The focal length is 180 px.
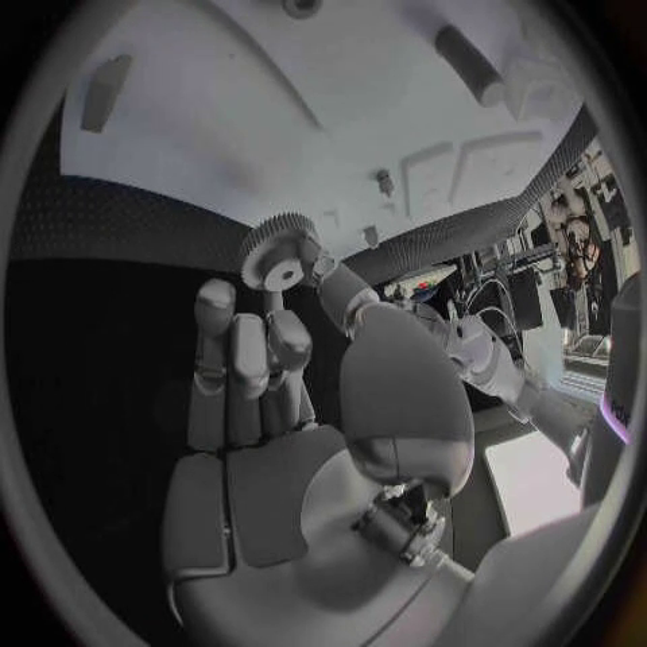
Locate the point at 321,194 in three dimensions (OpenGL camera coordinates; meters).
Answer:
(0.003, 0.104, -0.164)

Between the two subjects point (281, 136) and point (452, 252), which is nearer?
point (281, 136)

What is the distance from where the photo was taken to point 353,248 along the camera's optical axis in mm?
317

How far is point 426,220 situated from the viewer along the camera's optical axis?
25.1 cm

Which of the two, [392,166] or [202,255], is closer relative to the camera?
[392,166]

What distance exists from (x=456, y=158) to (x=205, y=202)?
240mm

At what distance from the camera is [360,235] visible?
27.1 cm

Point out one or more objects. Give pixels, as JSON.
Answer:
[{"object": "toothed gear", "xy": [279, 251]}, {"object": "board", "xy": [270, 109]}]

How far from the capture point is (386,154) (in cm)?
12.3

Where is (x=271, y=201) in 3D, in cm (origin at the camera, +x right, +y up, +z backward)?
(-4.5, 9.4, -15.6)

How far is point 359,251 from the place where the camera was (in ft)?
1.099

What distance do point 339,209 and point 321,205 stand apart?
0.025 meters

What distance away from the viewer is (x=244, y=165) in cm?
10.9

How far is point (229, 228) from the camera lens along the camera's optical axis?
17.9cm

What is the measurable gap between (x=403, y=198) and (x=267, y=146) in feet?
0.555

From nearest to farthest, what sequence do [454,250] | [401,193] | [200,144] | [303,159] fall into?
[200,144]
[303,159]
[401,193]
[454,250]

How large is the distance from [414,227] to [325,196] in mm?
191

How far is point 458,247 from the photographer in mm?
426
